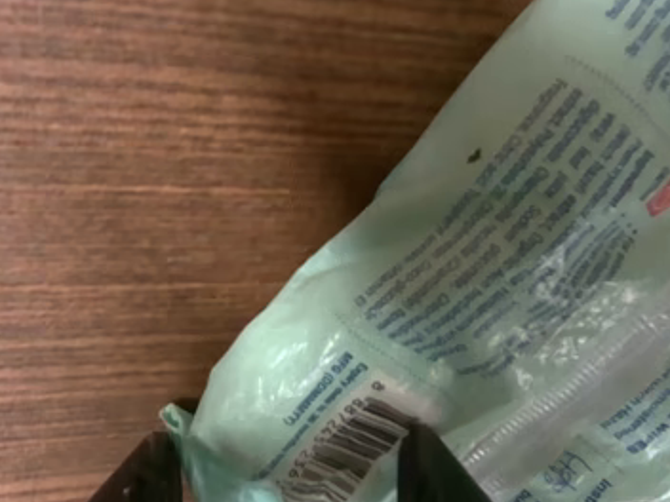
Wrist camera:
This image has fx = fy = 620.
How far are you from the pale green packet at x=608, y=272? Measure from the fingertips. Round it. Answer in a sentence.
The distance separating the pale green packet from the fingertips is 0.06 metres.

How far do the fingertips need to slide left or right to match up with the barcode at x=347, y=451? Round it. Answer in a sentence.
The left-right offset of the barcode at x=347, y=451 with respect to the end effector is 0.01 metres to the right.

